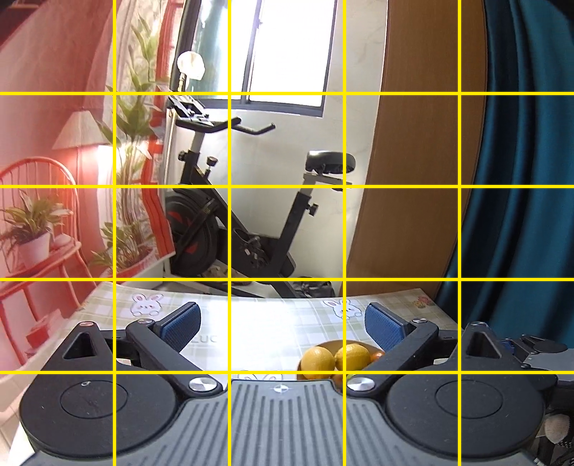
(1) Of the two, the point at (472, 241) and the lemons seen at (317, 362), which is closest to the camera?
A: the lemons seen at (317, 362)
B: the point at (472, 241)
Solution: A
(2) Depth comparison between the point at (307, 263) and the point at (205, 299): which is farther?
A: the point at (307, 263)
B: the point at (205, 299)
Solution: A
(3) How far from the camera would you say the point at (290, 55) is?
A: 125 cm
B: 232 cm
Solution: A
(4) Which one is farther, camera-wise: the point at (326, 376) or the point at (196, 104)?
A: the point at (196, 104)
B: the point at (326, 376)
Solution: A
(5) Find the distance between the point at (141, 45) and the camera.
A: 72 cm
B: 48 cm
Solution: A
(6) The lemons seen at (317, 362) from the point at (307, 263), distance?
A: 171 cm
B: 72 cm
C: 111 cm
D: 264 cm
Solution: C
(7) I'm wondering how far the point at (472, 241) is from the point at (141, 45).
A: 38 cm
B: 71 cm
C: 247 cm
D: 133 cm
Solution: D
